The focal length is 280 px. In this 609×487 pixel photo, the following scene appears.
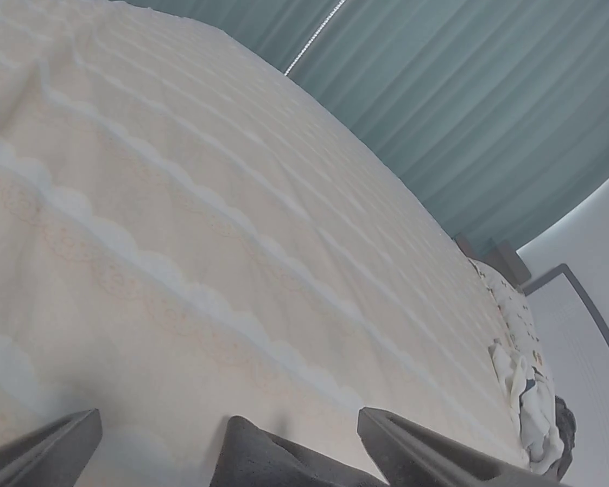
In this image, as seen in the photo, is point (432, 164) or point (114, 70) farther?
point (432, 164)

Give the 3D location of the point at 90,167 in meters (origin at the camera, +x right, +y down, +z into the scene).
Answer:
(-0.115, -0.047, 0.125)

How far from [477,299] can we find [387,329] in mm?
803

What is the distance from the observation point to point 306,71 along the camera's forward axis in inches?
50.03

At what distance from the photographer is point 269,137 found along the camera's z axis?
354 millimetres

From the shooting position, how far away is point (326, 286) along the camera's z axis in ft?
0.73

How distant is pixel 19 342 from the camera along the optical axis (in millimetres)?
58

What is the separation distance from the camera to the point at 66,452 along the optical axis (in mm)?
44

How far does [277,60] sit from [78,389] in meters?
1.50

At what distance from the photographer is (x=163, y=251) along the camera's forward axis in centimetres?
12.9

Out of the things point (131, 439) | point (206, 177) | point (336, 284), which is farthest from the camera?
point (336, 284)

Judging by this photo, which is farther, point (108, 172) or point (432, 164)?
point (432, 164)

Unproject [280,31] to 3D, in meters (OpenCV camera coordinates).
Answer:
(-0.054, -0.986, 1.165)

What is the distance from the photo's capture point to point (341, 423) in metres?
0.15

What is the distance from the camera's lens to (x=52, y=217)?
0.09 metres

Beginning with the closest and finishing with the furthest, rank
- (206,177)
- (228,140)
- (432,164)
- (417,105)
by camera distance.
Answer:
(206,177)
(228,140)
(417,105)
(432,164)

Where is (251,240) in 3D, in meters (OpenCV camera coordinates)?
(-0.036, -0.002, 0.189)

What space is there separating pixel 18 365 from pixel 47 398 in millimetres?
16

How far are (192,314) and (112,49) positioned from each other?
333mm

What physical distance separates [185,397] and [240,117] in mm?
325

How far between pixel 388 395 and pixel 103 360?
0.646 feet

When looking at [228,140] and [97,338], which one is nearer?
[97,338]

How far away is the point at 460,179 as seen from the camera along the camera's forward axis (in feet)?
4.97
